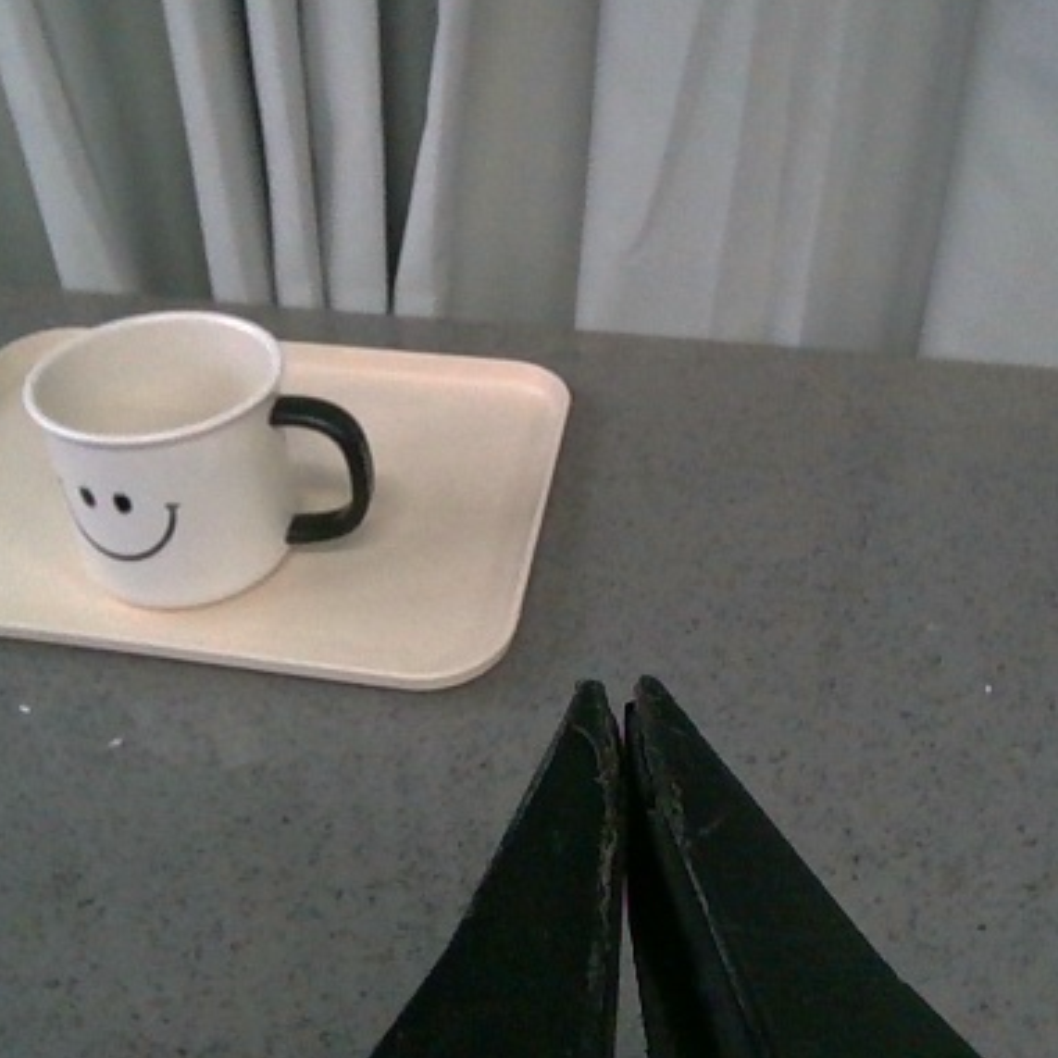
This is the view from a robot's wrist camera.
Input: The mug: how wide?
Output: About 3.9 inches
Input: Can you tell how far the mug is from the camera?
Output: About 15.8 inches
